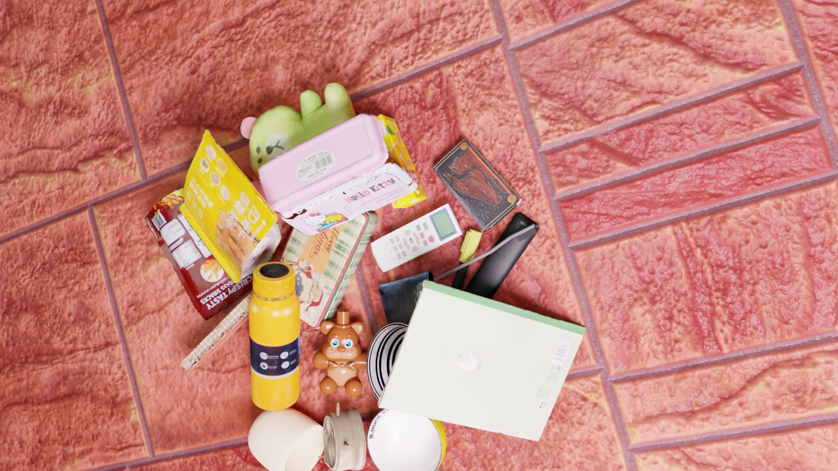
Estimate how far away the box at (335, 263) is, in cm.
94.5
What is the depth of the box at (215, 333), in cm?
99.7
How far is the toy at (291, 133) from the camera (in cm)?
92.1
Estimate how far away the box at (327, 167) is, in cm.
83.6
